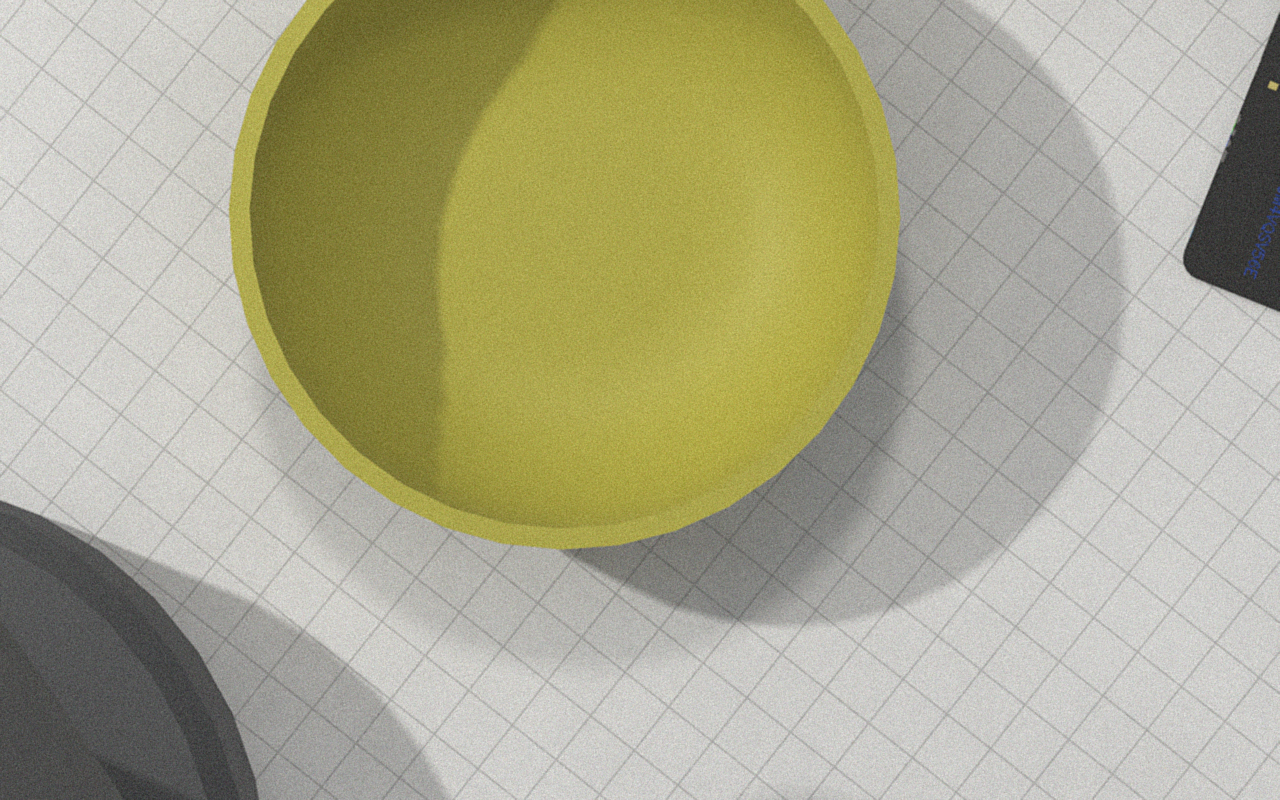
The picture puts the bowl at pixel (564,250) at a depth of 0.620 metres.
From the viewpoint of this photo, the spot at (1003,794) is 0.623 metres away.
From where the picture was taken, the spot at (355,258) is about 0.618 metres away.
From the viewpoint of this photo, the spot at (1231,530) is 0.623 metres away.
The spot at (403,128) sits 0.620 metres from the camera.
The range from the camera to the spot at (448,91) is 0.620 metres.
